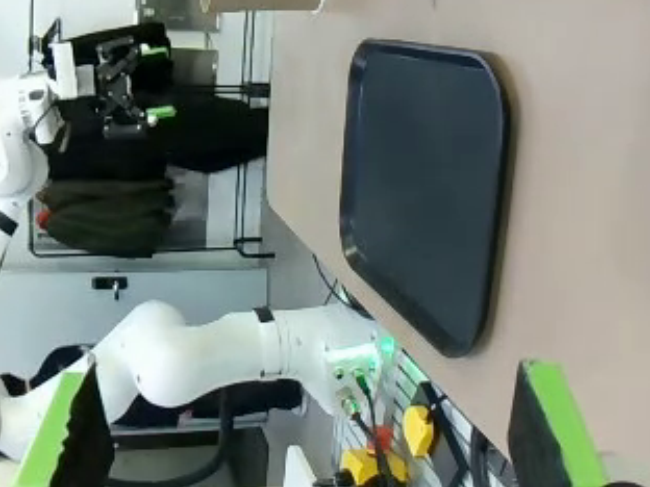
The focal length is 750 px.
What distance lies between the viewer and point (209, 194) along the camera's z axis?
4730 mm

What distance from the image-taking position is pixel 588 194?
0.483 m

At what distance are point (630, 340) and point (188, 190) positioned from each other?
4393 mm

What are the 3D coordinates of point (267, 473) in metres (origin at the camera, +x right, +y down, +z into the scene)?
(-0.364, 1.520, 4.784)

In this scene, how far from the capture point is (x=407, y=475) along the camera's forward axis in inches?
43.95

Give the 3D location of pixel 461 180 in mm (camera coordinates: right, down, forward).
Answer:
(119, -54, 645)

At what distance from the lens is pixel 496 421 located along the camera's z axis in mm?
599

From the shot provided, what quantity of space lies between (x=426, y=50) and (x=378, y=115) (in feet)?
0.513

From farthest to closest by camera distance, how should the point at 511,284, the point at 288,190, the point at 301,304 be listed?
the point at 301,304
the point at 288,190
the point at 511,284

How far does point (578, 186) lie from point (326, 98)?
539 mm

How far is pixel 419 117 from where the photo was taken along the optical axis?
0.720 metres

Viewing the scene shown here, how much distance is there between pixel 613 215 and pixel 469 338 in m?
0.196

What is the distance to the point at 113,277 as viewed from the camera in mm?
4408

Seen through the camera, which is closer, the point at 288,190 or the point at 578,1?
the point at 578,1

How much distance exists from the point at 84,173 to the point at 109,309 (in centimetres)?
87.7

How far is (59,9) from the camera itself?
396.2 cm

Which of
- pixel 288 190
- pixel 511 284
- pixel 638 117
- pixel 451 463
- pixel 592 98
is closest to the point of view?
pixel 638 117

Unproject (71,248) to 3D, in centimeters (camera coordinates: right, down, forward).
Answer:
(-150.5, 4.7, 430.6)

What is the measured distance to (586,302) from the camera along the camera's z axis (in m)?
0.490

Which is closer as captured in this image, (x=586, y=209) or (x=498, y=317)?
(x=586, y=209)

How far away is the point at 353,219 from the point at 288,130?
1.005 ft

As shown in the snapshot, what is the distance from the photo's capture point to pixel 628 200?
0.445 meters

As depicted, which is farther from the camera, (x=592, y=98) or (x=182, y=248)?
(x=182, y=248)
